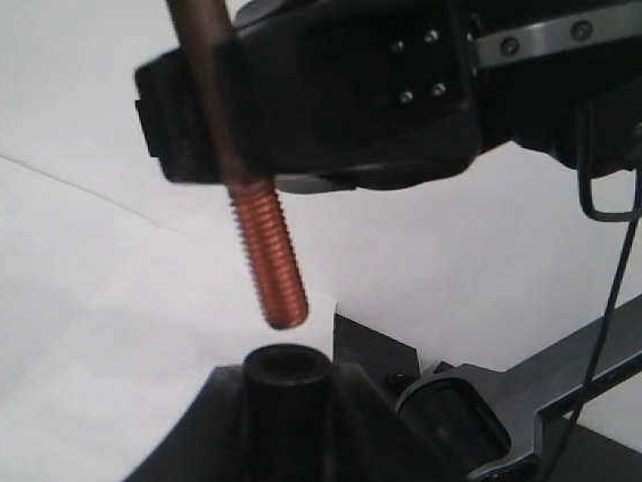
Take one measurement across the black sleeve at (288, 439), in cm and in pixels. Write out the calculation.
Physical span ≈ 1.4 cm
Opposite edges: (248, 439), (326, 439)
Span in the image = 326 - 248 = 78 px
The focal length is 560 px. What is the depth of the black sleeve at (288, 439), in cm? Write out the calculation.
Depth = focal length · physical span / span in the image = 560 · 1.4 / 78 = 10.1 cm
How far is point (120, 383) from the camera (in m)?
0.53
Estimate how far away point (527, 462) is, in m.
0.40
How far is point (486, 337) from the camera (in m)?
0.73
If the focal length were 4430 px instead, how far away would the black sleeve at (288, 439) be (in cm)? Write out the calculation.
Depth = focal length · physical span / span in the image = 4430 · 1.4 / 78 = 79.5 cm
